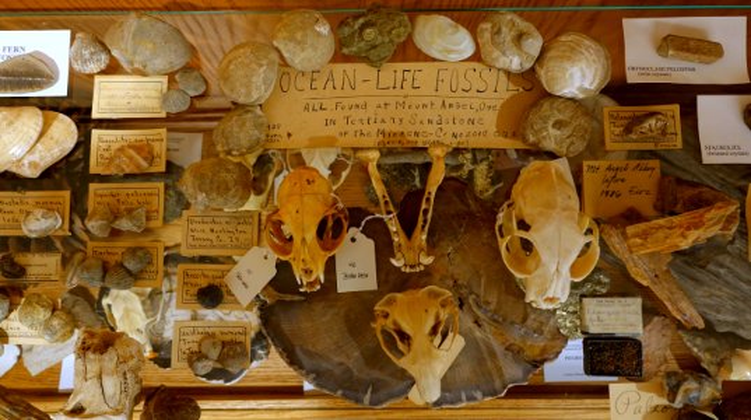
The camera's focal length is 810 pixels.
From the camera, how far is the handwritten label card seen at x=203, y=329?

69.8 cm

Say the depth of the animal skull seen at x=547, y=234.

60.0 cm

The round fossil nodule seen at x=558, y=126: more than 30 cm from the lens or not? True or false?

true

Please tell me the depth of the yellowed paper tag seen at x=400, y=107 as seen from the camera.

68.4 cm

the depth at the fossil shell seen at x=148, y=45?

67.9 cm

